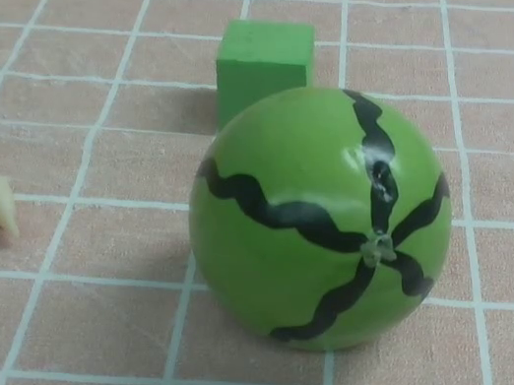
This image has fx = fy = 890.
> Depth reading at the toy watermelon? In cm, please. Round it. Reply in plain English.
The camera is 23cm from the toy watermelon.
> how wide would u say the toy watermelon is
In cm, please. Round it. Reply in plain English.
My estimate is 7cm.
